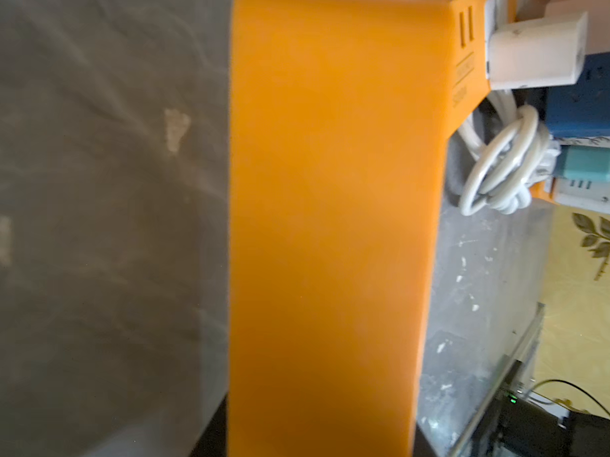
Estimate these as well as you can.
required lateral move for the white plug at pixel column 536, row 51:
Right
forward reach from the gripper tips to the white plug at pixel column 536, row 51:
4.0 inches
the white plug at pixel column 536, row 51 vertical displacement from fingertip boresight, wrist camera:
Up by 3.0 inches
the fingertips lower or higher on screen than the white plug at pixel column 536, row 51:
Lower
